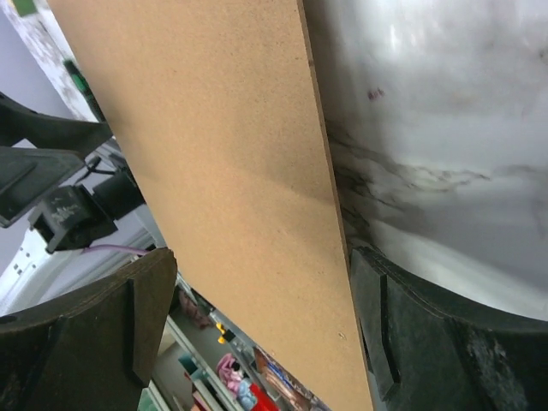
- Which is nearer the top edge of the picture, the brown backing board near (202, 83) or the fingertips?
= the brown backing board near (202, 83)
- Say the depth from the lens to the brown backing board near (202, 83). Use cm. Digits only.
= 16.9
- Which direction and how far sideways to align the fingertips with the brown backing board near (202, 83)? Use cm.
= 3.1 to the left
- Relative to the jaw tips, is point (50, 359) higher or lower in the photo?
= lower
